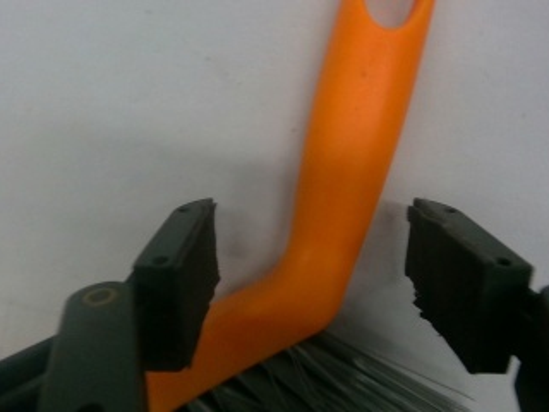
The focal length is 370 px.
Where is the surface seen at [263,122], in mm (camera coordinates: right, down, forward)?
(-3, -24, 109)

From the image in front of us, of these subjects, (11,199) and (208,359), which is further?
(11,199)

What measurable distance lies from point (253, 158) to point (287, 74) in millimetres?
26

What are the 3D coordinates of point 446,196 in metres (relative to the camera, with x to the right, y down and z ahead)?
(0.051, -0.003, 0.110)

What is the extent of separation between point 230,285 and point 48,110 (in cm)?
7.5

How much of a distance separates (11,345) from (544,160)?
0.567 feet

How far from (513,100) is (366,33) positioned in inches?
2.00

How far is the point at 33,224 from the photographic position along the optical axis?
0.372ft

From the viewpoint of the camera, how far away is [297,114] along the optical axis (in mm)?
109

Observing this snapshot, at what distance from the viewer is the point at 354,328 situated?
0.377 feet

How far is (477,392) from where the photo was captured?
0.117 meters

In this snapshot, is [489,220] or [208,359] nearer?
[208,359]

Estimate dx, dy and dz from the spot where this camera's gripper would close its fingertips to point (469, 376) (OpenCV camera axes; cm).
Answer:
(5.1, 4.7, 0.4)

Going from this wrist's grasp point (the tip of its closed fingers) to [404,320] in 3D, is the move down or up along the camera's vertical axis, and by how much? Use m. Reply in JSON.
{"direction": "down", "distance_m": 0.029}

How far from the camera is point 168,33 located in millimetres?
107

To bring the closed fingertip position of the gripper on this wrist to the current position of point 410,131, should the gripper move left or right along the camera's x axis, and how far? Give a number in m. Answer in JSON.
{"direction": "right", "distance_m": 0.030}

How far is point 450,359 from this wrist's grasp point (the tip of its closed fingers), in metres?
0.061

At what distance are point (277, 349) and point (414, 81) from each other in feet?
0.261

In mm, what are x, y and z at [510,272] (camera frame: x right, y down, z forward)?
(41, 12, 65)

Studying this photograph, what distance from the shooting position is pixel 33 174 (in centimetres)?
11.2

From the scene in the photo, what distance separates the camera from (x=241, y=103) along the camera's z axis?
10.9 cm

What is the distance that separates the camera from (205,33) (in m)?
0.107

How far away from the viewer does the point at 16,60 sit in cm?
10.9
